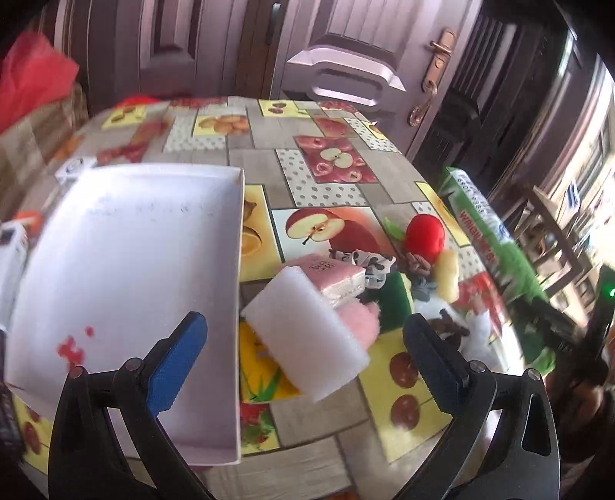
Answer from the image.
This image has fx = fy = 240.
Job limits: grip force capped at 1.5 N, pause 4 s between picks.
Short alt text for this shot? Gripper over a fruit-patterned table with a white tray and small items
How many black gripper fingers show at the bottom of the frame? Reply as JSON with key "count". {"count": 2}
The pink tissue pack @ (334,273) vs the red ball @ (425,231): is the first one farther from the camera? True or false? false
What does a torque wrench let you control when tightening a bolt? The torque applied to it
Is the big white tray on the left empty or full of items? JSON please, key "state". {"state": "empty"}
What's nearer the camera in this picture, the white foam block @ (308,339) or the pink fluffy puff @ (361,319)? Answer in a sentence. Comparing the white foam block @ (308,339) with the pink fluffy puff @ (361,319), the nearer to the camera is the white foam block.
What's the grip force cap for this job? 1.5 N
